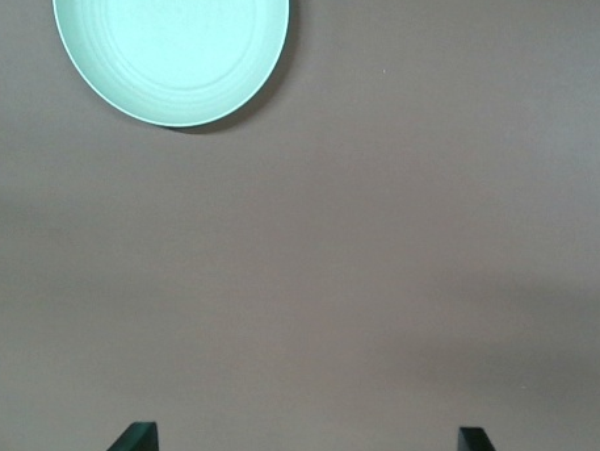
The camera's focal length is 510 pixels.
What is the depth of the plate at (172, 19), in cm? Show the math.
True size ≈ 21.8 cm
Edges: (59, 30), (285, 30)
Size in pixels = 285 − 59 = 226 px
Distance from the camera = focal length × true size / size in pixels = 510 × 21.8 / 226 = 49.2 cm
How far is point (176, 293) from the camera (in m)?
0.567
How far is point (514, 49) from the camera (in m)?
0.501
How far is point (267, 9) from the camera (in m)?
0.496
